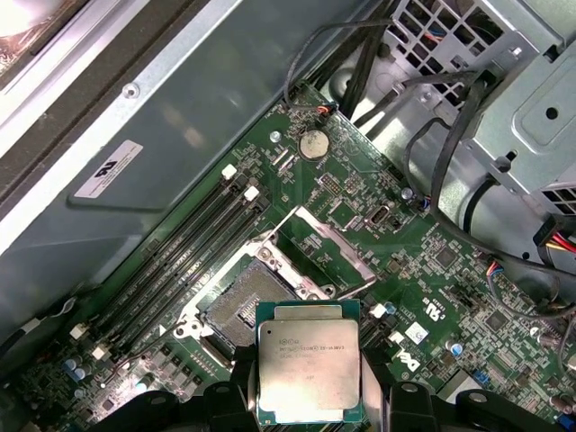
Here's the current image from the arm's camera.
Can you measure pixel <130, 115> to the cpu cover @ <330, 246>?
6.9 in or so.
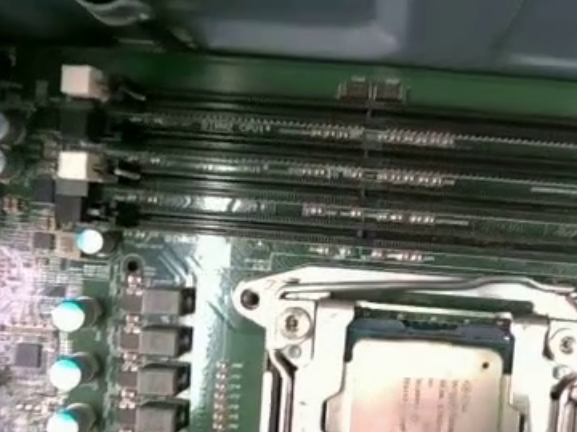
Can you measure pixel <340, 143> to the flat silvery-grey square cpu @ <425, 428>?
3.0 in or so.
